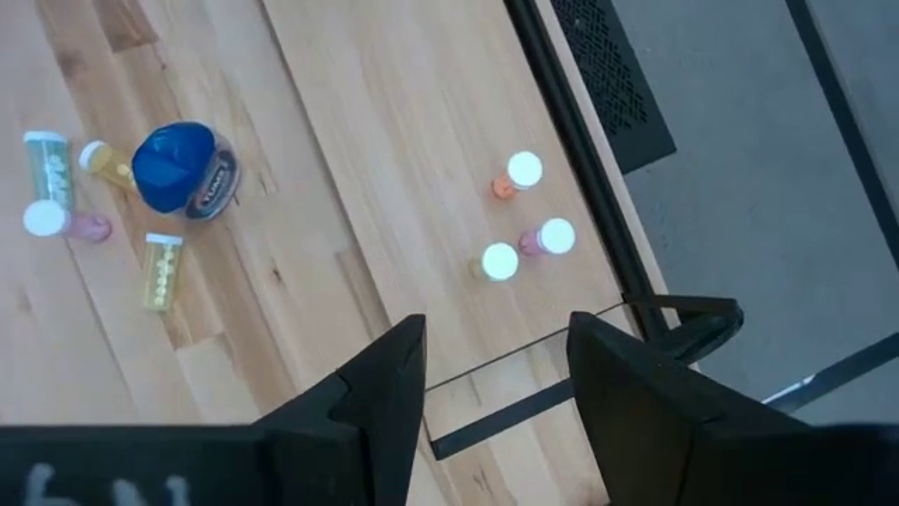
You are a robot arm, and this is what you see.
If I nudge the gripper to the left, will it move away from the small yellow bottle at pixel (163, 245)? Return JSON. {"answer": false}
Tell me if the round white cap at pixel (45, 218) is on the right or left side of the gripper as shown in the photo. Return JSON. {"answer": "left"}
